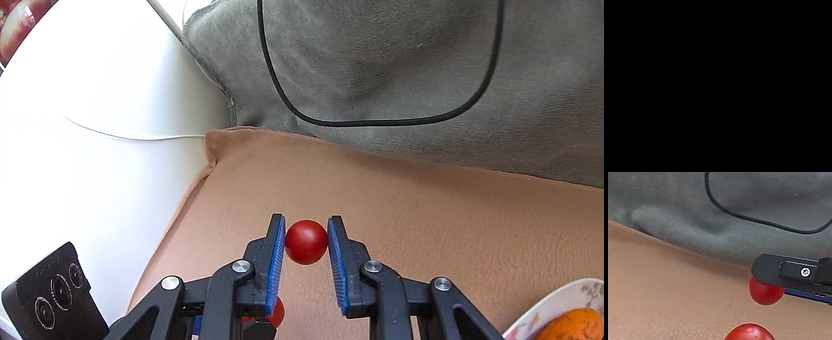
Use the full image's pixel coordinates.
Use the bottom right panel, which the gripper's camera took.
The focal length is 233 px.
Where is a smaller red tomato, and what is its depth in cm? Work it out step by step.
Pixel: (764, 295)
Edge pixels: (749, 288), (780, 299)
Apparent size = sqrt((780 - 749)**2 + (299 - 288)**2) = 33 px
Physical size ~ 2.3 cm
Depth = focal length * physical size / apparent size = 233 * 2.3 / 33 = 16.2 cm
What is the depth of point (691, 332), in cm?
20.9
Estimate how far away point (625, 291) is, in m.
0.203
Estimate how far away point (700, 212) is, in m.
0.250
